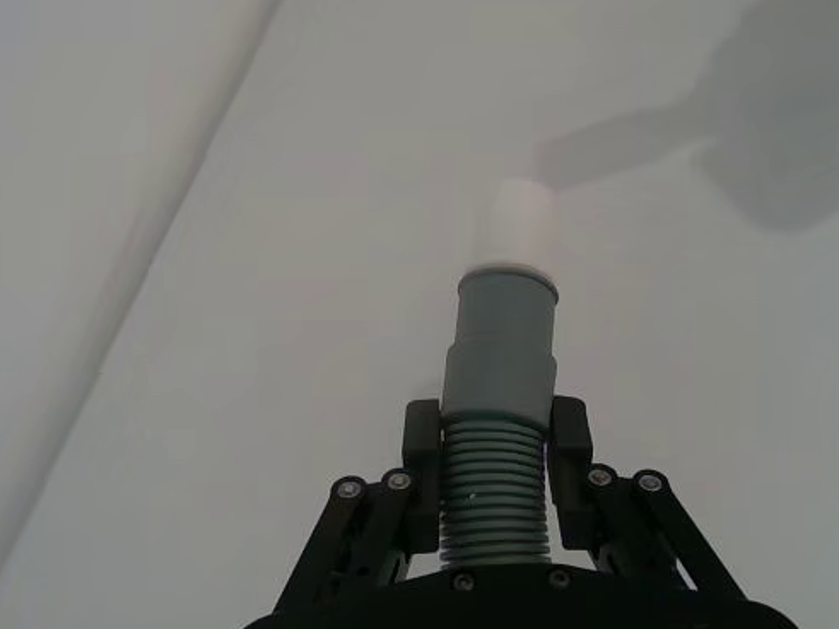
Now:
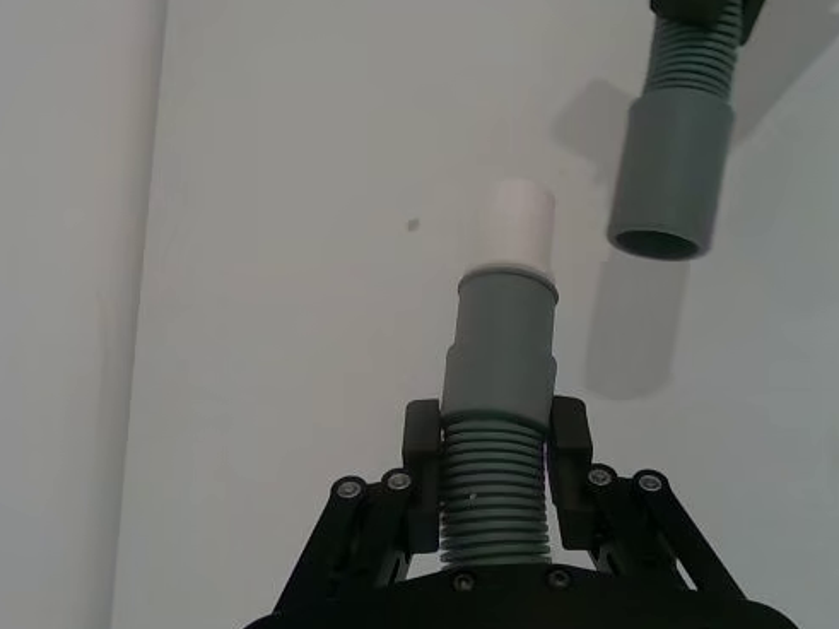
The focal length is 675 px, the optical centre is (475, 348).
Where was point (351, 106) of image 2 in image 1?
[475, 95]
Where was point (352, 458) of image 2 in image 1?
[378, 429]
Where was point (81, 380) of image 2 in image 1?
[122, 268]
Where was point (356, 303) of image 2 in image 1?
[426, 279]
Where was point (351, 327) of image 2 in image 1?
[414, 300]
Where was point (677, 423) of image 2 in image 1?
[727, 496]
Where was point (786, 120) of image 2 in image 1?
out of view
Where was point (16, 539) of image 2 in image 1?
[4, 401]
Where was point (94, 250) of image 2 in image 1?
[177, 150]
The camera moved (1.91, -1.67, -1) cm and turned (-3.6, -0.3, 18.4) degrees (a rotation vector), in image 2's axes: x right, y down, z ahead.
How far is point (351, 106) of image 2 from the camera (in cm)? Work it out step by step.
Match in image 1: (475, 95)
Lens distortion: small
Corrected for the turn = (475, 95) rotated by (3.6, 0.3, -18.4) degrees = (390, 59)
Disparity in y = 59 - 106 = -47 px
Pixels from centre = 59 - 348 = -289 px
Depth = (focal length × move down - pixels from centre × move ahead) / disparity = (675 × (-1.67) - (-289) × (-1)) / (-47) = (-1127.25 - 289) / (-47) = -1416.25 / (-47) = 30.1 cm
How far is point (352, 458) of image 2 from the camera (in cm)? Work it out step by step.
Match in image 1: (378, 429)
Lens distortion: small
Corrected for the turn = (378, 429) rotated by (3.6, 0.3, -18.4) degrees = (406, 413)
Disparity in x = 406 - 352 = 54 px
Pixels from centre = 406 - 475 = -69 px
Depth = (focal length × move right - pixels from centre × move ahead) / disparity = (675 × 1.91 - (-69) × (-1)) / 54 = (1289.25 - 69) / 54 = 1220.25 / 54 = 22.6 cm
